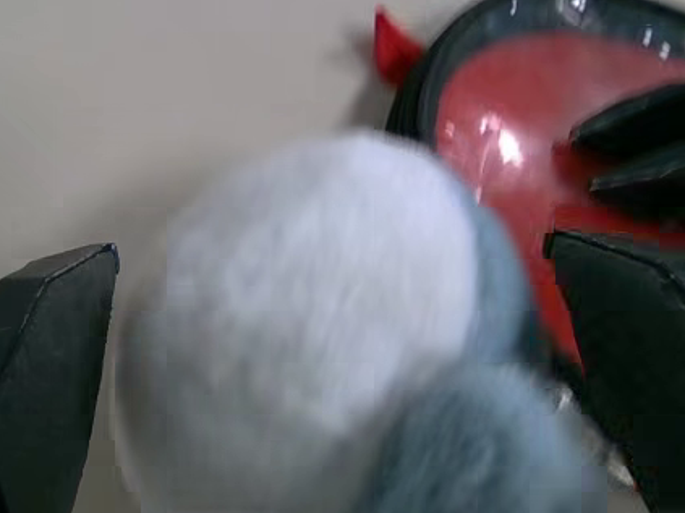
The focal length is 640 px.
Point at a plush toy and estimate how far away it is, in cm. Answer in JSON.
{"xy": [329, 351], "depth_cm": 8.2}
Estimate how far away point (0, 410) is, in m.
0.063
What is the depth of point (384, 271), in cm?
9.2
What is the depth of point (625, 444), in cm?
8.2
